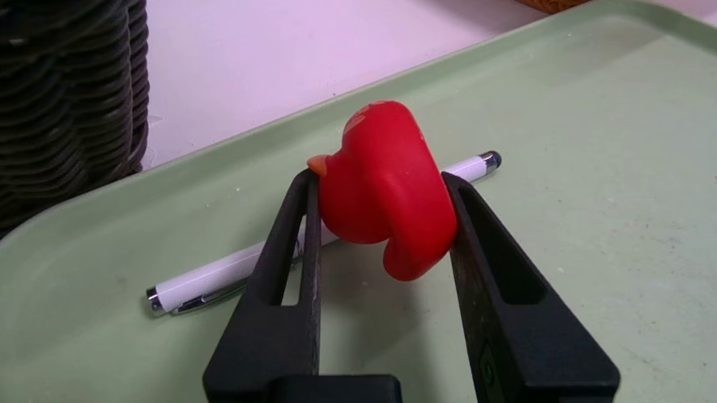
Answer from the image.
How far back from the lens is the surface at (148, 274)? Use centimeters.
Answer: ~13 centimeters
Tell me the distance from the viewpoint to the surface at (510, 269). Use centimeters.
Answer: ~9 centimeters
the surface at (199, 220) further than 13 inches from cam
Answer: no
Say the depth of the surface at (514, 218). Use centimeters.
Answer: ~16 centimeters
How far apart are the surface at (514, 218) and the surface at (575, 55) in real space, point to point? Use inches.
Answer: ~6 inches
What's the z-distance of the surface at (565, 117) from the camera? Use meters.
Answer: ~0.20 meters
